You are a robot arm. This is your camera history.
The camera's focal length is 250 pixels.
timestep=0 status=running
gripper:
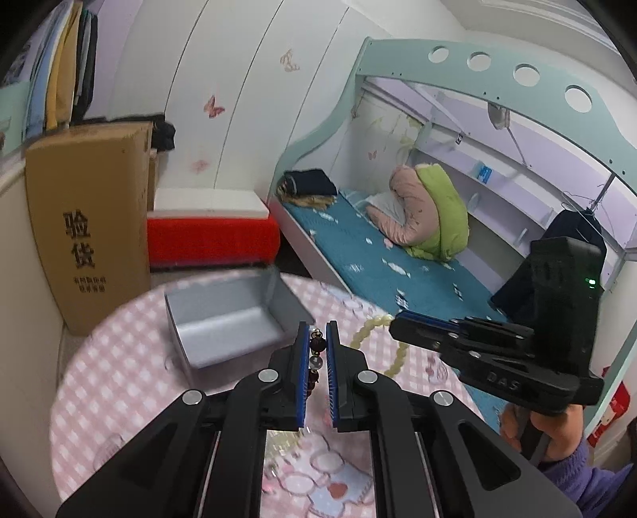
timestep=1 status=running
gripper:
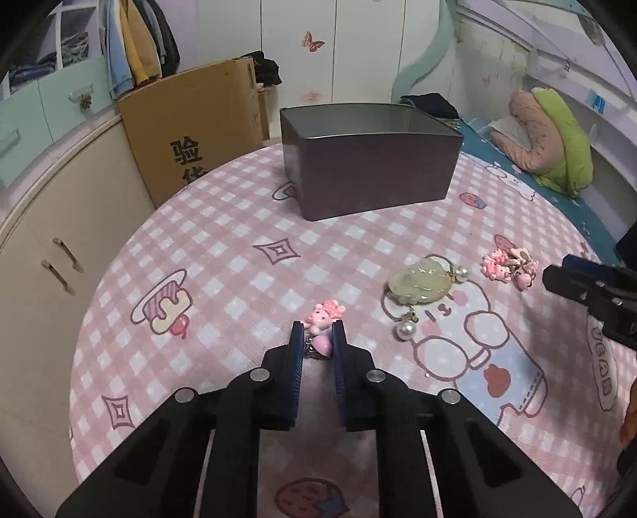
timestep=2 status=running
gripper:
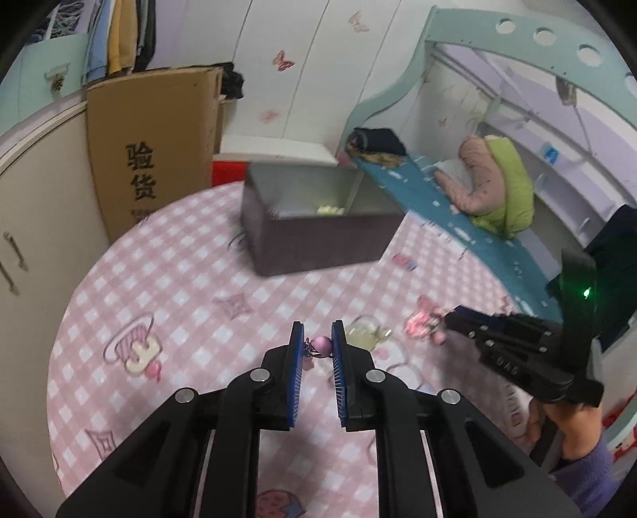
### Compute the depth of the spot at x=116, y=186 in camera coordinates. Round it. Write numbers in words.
sixty-two centimetres

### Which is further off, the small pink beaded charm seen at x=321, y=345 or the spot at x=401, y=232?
the spot at x=401, y=232

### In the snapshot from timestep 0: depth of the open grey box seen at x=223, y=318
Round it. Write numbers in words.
thirty centimetres

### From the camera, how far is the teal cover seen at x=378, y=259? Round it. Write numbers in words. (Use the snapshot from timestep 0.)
one hundred twenty-six centimetres

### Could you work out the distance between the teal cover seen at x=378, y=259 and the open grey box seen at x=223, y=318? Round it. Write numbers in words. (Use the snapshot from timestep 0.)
one hundred six centimetres

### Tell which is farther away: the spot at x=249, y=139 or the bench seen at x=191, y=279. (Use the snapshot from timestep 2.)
the spot at x=249, y=139

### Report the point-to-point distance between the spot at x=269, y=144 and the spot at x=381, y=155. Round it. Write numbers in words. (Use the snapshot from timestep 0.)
ninety-four centimetres

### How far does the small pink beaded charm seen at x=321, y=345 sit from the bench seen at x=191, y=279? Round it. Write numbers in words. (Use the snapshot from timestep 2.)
thirteen centimetres

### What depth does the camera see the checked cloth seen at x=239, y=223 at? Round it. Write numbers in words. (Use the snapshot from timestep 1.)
nineteen centimetres

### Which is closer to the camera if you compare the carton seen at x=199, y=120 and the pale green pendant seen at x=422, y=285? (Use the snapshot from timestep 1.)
the pale green pendant

